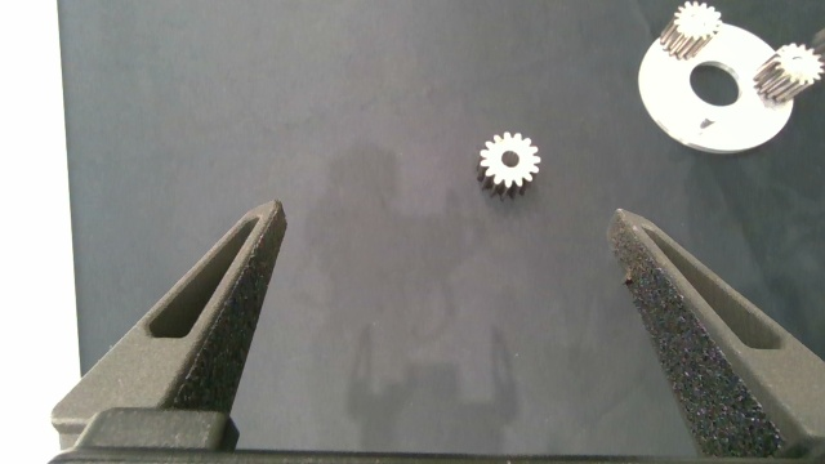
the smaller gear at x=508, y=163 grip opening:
48 mm
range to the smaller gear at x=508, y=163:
370 mm
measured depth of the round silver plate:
385 mm
